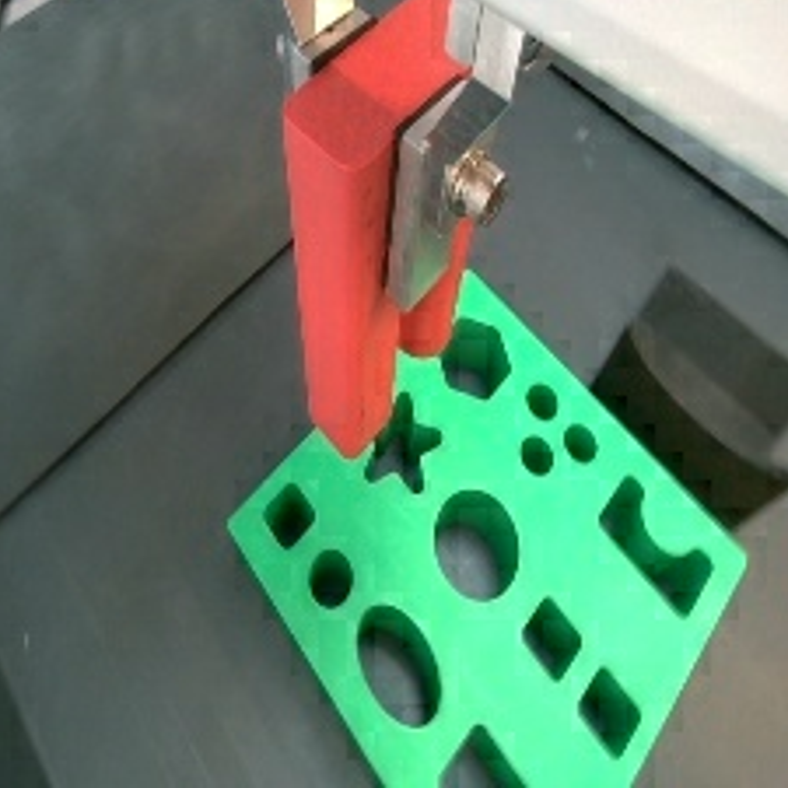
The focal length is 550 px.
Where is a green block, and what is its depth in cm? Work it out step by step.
Location: (565, 667)
Edges: (348, 721), (635, 444)
Apparent size = sqrt((635 - 348)**2 + (721 - 444)**2) = 399 px
True size ~ 23.0 cm
Depth = focal length * true size / apparent size = 550 * 23.0 / 399 = 31.7 cm
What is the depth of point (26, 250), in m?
0.396
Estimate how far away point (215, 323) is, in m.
0.470
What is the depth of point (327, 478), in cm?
36.0
